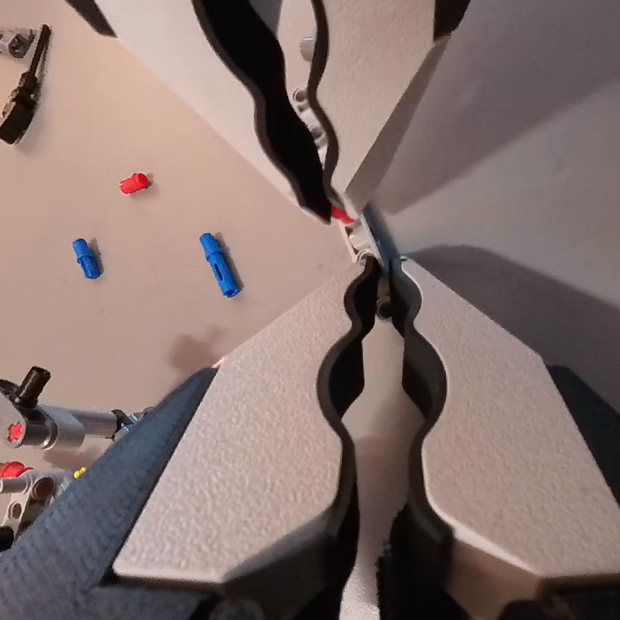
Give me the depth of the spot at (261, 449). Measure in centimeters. Depth: 8.1 cm.
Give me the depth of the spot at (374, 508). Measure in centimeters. Depth: 14.3 cm.
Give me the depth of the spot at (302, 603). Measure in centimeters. Depth: 7.3 cm.
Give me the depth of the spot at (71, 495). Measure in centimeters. Depth: 7.7 cm.
